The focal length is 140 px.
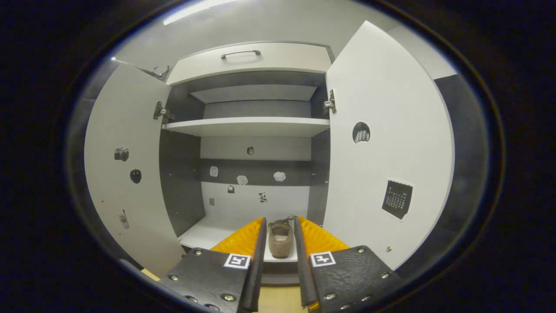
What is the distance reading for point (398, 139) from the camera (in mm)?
102

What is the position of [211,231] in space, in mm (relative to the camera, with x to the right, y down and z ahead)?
(-278, 332, 454)

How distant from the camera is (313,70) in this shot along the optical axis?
0.933 feet

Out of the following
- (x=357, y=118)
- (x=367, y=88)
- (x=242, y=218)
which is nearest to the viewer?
(x=367, y=88)

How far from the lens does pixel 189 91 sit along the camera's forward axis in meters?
0.367

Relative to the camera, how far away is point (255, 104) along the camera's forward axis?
568 millimetres

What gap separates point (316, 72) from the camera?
29.1 centimetres

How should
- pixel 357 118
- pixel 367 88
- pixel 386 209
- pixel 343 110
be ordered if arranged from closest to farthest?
pixel 386 209 → pixel 367 88 → pixel 357 118 → pixel 343 110

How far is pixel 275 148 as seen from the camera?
583 mm

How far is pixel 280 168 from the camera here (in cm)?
58.4

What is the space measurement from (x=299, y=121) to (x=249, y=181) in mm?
380

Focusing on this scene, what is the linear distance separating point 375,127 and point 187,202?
63.0cm

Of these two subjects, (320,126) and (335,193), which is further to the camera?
(320,126)

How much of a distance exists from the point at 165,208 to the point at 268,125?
42.5 cm

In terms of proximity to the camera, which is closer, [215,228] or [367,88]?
[367,88]

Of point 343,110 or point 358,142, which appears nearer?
point 358,142

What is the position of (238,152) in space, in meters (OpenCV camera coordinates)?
(-0.174, -0.036, 0.582)

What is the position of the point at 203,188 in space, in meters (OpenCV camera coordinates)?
(-0.357, 0.150, 0.583)

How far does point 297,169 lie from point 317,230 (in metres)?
0.480

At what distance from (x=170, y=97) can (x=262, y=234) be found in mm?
492

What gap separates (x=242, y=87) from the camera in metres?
0.411

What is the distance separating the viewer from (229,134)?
1.700 ft

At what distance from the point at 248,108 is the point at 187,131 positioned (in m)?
0.289
